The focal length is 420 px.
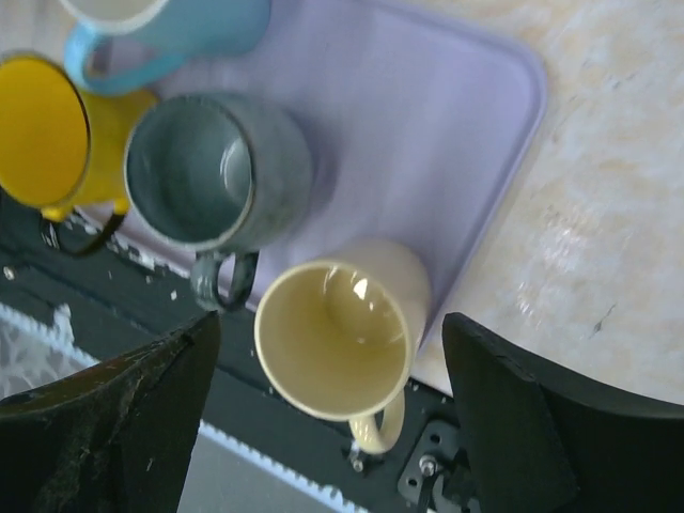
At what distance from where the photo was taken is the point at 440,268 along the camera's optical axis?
0.897ft

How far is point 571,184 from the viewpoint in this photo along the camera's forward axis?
0.246m

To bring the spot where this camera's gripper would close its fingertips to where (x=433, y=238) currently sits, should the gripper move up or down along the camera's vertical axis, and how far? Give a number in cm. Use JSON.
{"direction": "up", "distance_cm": 3.4}

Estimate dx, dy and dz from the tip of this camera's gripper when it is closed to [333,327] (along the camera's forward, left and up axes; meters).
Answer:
(0.141, 0.002, -0.026)

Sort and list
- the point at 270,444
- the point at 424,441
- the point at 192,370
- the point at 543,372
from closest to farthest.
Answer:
the point at 543,372 < the point at 192,370 < the point at 424,441 < the point at 270,444

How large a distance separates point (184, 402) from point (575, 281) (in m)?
0.236

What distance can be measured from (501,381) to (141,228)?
314 mm

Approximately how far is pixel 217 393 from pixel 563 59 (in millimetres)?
335

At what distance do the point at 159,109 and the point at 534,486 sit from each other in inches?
8.79

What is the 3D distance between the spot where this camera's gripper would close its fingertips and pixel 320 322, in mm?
126

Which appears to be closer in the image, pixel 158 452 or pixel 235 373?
pixel 158 452

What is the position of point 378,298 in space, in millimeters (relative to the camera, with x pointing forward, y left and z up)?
(286, -25, -26)

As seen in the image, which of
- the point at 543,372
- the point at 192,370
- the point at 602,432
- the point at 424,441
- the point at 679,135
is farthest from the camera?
the point at 424,441

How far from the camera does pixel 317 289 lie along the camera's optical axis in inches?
11.19

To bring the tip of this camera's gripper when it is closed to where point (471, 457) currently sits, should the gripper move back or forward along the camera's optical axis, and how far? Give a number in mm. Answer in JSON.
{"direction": "back", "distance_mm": 33}

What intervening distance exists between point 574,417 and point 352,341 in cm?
22.7

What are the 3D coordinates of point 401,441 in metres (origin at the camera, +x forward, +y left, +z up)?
(0.304, -0.043, -0.133)

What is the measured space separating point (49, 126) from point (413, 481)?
336 mm

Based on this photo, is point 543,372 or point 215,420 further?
point 215,420

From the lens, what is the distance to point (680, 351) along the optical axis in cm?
24.6

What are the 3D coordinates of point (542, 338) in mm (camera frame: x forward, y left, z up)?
(267, -129, -50)

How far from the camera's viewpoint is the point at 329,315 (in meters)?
0.296

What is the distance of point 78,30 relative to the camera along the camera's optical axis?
0.682ft

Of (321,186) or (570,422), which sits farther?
(321,186)

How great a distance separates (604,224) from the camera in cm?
24.5

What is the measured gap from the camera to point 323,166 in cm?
28.4

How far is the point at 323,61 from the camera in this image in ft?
0.887
